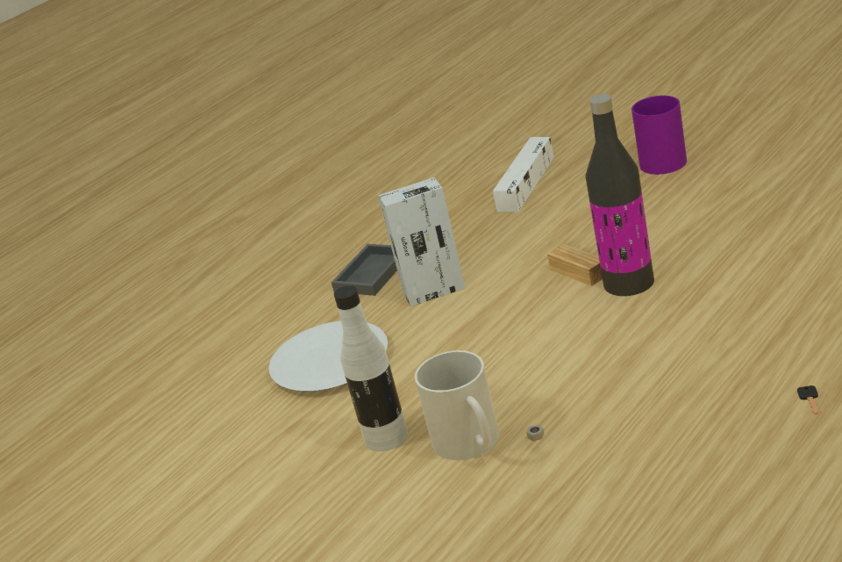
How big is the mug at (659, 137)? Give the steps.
Real size ≈ 13.6 cm
Edge pixels: (654, 97), (665, 173)
Apparent size = sqrt((665 - 654)^2 + (173 - 97)^2) = 77 px
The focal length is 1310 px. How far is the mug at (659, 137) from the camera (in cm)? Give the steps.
Distance = focal length * real size / apparent size = 1310 * 13.6 / 77 = 231.4 cm
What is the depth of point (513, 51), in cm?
289.4
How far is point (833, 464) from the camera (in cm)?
153.0
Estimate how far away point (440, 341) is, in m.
1.94
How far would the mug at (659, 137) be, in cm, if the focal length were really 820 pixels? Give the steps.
Distance = focal length * real size / apparent size = 820 * 13.6 / 77 = 144.8 cm
